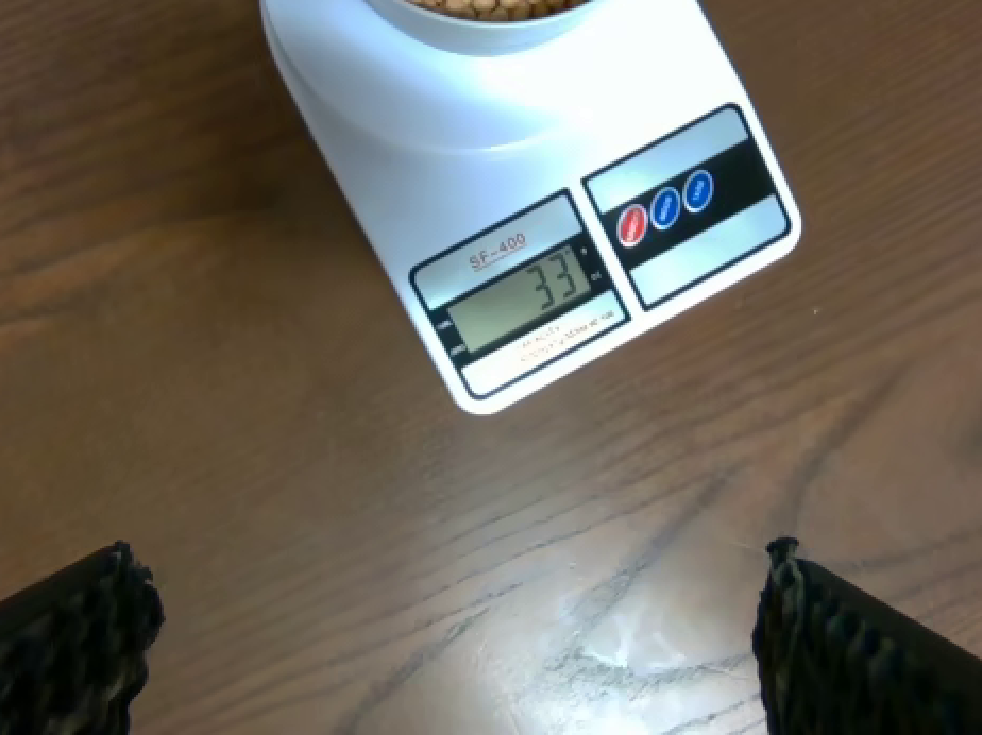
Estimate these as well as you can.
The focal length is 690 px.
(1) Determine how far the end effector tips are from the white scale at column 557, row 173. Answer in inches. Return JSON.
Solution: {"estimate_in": 7.5}
